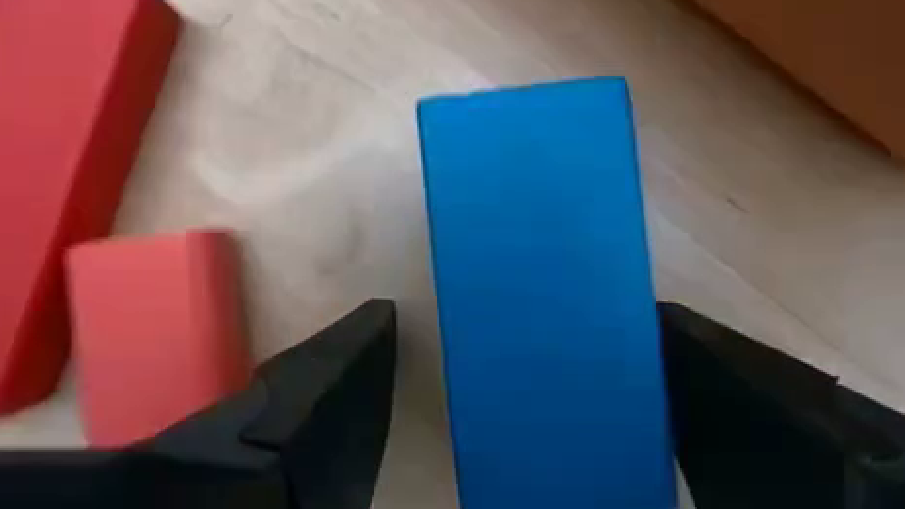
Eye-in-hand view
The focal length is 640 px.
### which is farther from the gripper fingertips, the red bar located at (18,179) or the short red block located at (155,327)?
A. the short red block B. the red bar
B

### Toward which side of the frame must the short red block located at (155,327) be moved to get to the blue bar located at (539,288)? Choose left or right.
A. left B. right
B

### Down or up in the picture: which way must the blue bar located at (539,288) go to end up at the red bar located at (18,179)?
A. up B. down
A

